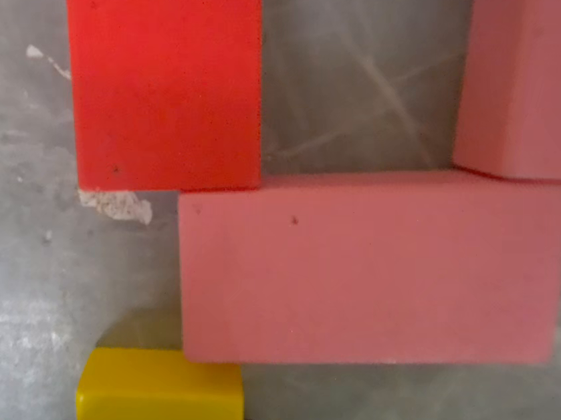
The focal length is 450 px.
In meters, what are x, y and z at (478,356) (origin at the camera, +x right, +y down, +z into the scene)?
(0.030, 0.022, 0.088)

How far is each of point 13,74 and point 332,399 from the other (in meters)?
0.09

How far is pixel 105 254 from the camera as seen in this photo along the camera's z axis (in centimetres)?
8.5

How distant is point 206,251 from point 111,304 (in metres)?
0.03

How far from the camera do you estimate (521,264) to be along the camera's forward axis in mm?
85

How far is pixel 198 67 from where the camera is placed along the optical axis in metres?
0.07

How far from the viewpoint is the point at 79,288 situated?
0.279 ft

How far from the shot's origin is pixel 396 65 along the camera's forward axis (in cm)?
8.8

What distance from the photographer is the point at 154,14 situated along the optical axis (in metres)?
0.06

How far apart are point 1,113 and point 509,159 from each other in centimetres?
8.5

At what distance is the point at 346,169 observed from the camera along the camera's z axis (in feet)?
0.30

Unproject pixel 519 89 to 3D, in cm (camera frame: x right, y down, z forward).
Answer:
(3.3, -1.7, 7.9)

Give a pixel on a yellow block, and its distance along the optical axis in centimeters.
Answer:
(158,394), 7.8 centimeters

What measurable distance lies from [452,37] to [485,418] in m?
0.07

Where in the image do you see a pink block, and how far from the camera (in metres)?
(370, 266), 0.080 metres

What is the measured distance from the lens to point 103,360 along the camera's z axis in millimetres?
83
